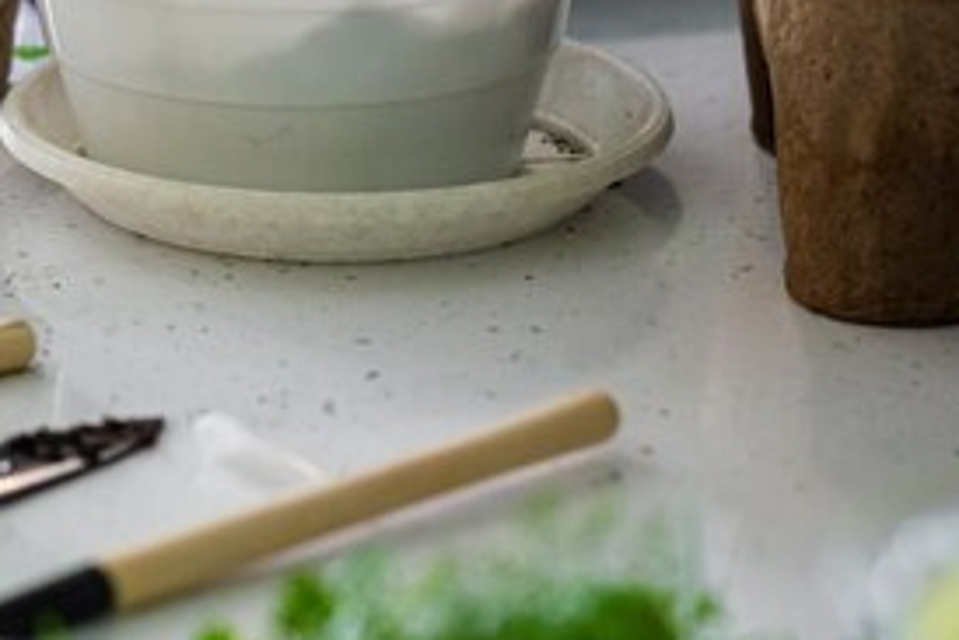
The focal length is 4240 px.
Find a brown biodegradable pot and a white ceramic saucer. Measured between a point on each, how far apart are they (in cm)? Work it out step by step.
Brown biodegradable pot: at (901, 127), depth ≈ 90.5 cm
White ceramic saucer: at (369, 225), depth ≈ 95.3 cm
Gap across the image ≈ 11.4 cm
Depth gap = 95.3 − 90.5 = 4.8 cm
Straight-line distance = √(gap across the image² + depth gap²) = √(11.4² + 4.8²) = 12.4 cm
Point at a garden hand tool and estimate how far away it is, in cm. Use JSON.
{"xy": [253, 533], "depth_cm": 81.3}
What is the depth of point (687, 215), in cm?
99.6
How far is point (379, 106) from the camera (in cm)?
96.2
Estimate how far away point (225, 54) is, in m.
0.96
